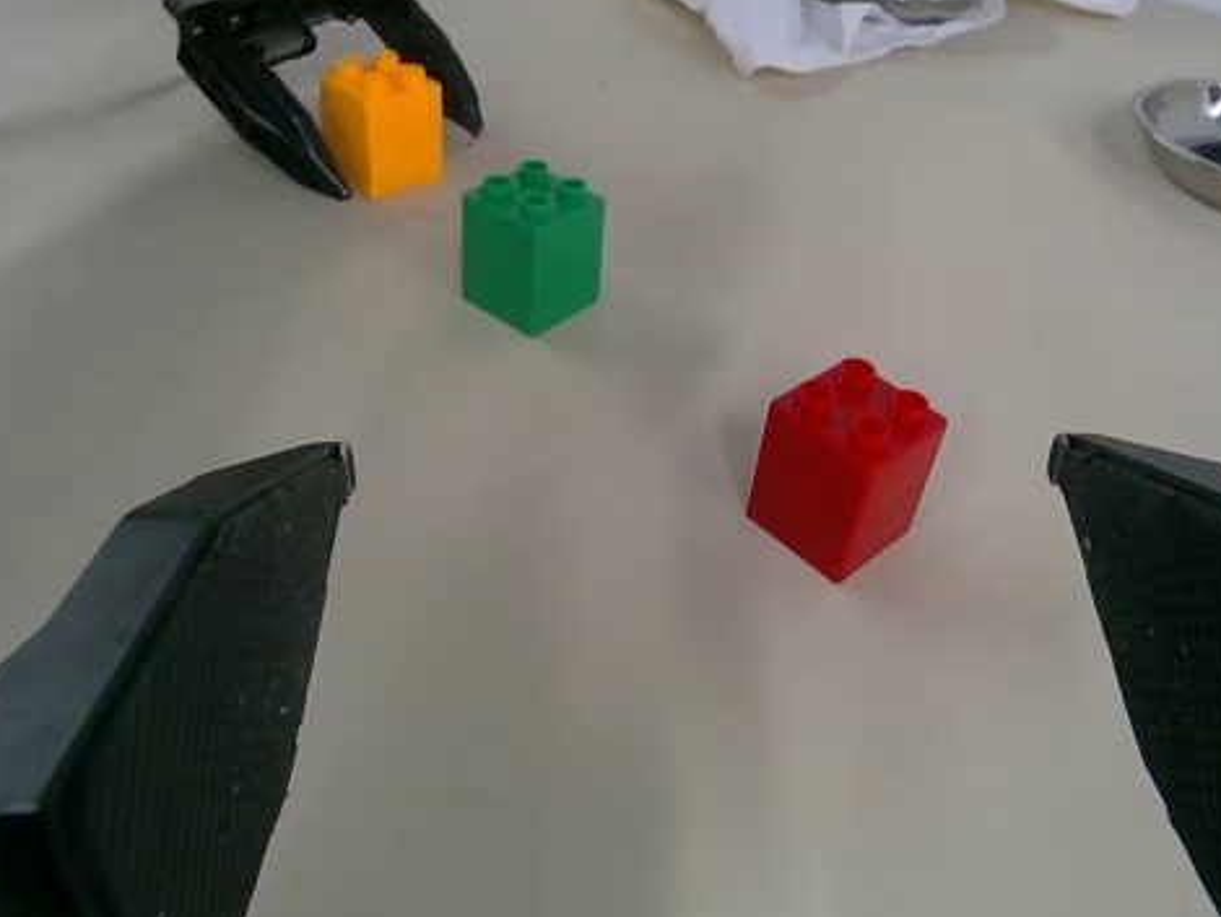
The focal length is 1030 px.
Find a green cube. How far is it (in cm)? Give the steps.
Pixel: (533, 224)
Edge pixels: (533, 162), (533, 333)
Span in the image = 333 - 162 = 171 px
Real span ≈ 5.2 cm
Depth = focal length · real span / span in the image = 1030 · 5.2 / 171 = 31.3 cm
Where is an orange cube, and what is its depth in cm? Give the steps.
Pixel: (383, 105)
Edge pixels: (376, 61), (388, 196)
Span in the image = √((388 - 376)² + (196 - 61)²) = 136 px
Real span ≈ 4.7 cm
Depth = focal length · real span / span in the image = 1030 · 4.7 / 136 = 35.6 cm
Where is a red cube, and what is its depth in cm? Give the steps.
Pixel: (850, 442)
Edge pixels: (782, 541), (897, 391)
Span in the image = √((897 - 782)² + (541 - 391)²) = 189 px
Real span ≈ 4.6 cm
Depth = focal length · real span / span in the image = 1030 · 4.6 / 189 = 25.1 cm
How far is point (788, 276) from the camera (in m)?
0.36
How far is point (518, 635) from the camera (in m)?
0.23
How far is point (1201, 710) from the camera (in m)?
0.08
